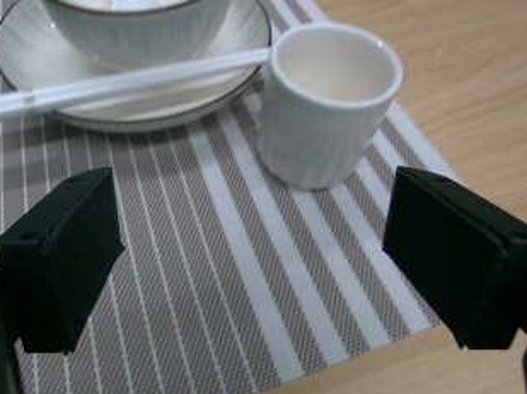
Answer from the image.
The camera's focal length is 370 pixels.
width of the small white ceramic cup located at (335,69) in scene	6 centimeters
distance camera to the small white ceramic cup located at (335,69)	21 centimeters
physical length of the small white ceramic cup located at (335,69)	9 centimeters
